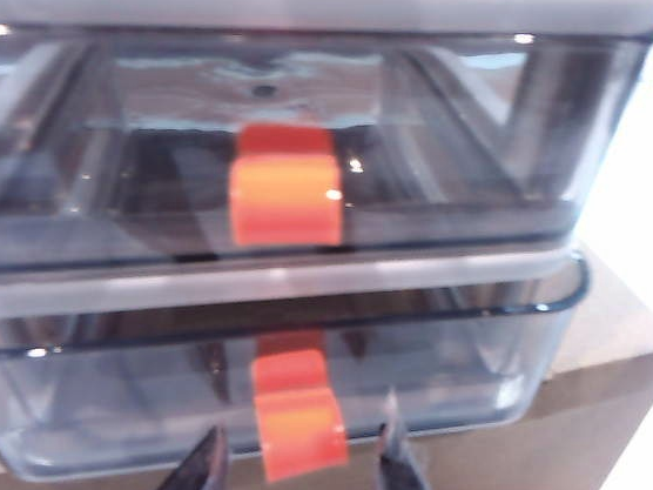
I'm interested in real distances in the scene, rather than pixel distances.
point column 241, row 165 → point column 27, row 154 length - 1.4 inches
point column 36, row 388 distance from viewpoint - 4.7 inches
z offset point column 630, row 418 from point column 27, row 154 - 3.5 inches
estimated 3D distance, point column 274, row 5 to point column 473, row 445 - 5.6 inches
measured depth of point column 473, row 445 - 6.6 inches
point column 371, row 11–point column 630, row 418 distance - 6.6 inches
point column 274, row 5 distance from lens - 3.0 inches
